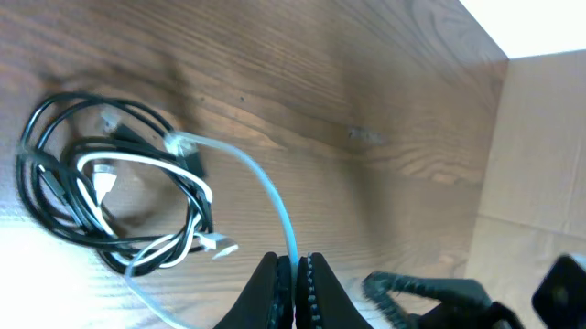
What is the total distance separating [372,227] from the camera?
19.29 inches

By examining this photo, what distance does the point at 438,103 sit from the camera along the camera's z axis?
56.9 centimetres

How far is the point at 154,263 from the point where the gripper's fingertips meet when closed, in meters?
0.221

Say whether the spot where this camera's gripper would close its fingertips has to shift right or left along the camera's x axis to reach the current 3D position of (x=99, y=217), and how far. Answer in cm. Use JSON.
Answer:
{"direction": "left", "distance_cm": 15.9}

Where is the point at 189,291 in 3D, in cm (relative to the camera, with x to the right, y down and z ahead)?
(-11.1, 13.3, 30.9)

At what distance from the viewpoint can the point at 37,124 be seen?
8.54 inches

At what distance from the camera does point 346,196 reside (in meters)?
0.440

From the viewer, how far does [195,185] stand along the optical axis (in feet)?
0.909

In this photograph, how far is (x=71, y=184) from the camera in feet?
0.742

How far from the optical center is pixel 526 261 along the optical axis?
679mm

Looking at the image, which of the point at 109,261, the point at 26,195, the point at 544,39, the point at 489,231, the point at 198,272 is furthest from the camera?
the point at 489,231

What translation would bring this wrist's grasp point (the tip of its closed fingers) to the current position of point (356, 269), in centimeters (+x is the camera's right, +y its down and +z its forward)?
(10.0, 13.5, 38.4)

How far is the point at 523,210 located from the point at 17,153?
892mm

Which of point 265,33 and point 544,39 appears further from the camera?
point 544,39

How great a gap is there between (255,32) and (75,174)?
0.213 m

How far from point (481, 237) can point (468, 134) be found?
280 millimetres

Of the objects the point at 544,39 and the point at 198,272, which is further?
the point at 544,39

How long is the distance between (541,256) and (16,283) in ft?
2.915

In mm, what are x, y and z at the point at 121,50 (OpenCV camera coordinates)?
(-143, -94, 242)

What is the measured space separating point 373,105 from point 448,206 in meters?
0.351

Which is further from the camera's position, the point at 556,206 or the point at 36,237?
the point at 556,206

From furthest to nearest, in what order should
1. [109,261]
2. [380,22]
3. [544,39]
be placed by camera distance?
[544,39] → [380,22] → [109,261]

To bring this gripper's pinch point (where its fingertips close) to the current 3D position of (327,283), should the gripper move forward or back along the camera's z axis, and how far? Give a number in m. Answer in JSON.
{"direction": "back", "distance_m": 0.024}

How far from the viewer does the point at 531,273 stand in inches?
26.34

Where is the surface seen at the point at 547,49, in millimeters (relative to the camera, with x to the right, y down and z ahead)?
(588, -269, 687)

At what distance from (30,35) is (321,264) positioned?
260 millimetres

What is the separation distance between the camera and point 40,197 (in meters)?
0.224
